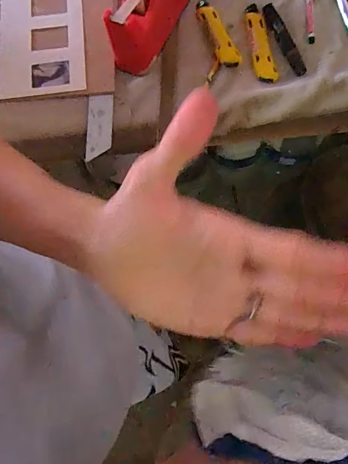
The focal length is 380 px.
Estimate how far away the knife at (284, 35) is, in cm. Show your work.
Edge pixels: (265, 5), (303, 75)
Real size parallel to the image plane: about 13.0 cm
Apparent size = sqrt((303 - 265)^2 + (75 - 5)^2) = 80 px
Distance = focal length * real size / apparent size = 380 * 13.0 / 80 = 61.8 cm
